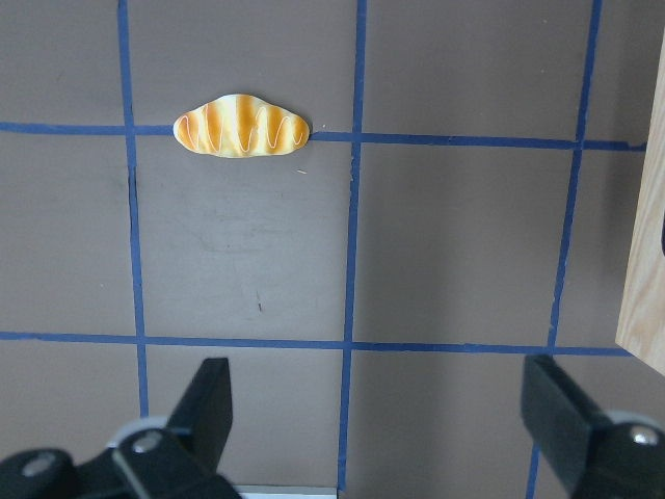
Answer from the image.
Is the camera more than 40 cm away from pixel <638, 369>? Yes or no?

Yes.

What is the Euclidean distance between pixel <277, 313> and pixel <407, 403> (cm)? A rough figure will do.

I get 19 cm.

Please report the distance between the lens and pixel <407, 403>. In cm, please. A rough figure will do.

Looks like 58 cm.

Compute the depth of pixel <552, 87> in camera coordinates. In cm, please. A rough figure will do.

I'd say 50 cm.

I'd like to know which is nearer the camera: pixel <507, 417> or pixel <314, 77>.

pixel <314, 77>

Please report the distance between the lens and pixel <277, 313>. In cm, please. A rough figure will do.

Its depth is about 55 cm.

Measure the straight-line distance from pixel <314, 77> to pixel <507, 417>. In cm, please. A rough figure will do.

Looks like 45 cm.

Does pixel <503, 335> sit beyond the 40 cm mark from the camera? Yes or no?

Yes.

